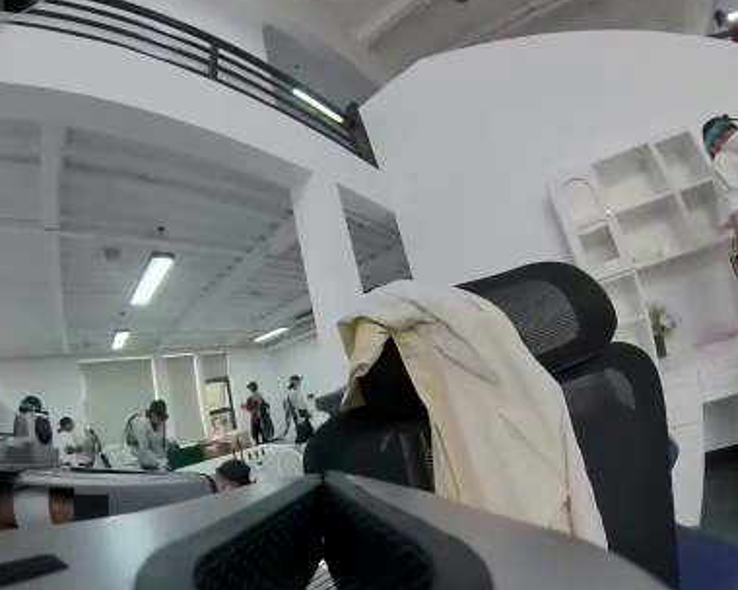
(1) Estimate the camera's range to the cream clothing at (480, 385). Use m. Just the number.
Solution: 0.30
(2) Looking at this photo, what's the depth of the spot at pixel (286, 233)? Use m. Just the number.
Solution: 2.58
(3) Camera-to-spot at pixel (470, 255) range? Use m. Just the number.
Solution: 2.11
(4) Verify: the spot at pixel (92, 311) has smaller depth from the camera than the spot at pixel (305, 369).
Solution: Yes.
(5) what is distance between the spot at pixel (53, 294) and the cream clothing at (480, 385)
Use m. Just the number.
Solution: 3.75
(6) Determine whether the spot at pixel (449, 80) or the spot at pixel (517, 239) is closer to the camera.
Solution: spot at pixel (517, 239)
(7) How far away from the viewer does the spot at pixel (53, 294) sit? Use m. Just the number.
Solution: 2.02
